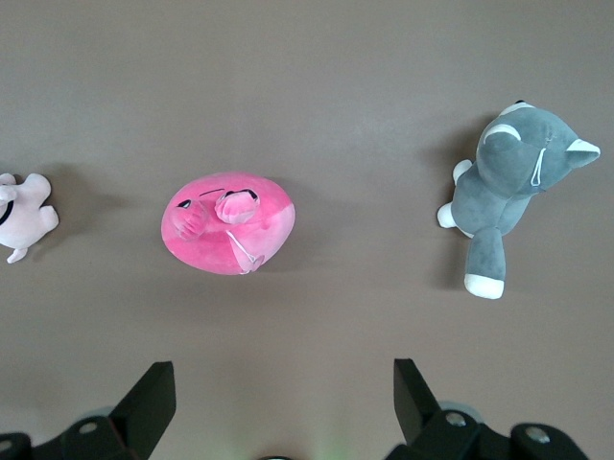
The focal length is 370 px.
Across and up/down, how far is the toy at x=528, y=149 from where the TCP is pointing, in cm?

right by 27.4 cm, then up by 12.5 cm

Along the approach direction, how far is the toy at x=528, y=149 past the fingertips, in cm?

28.9 cm

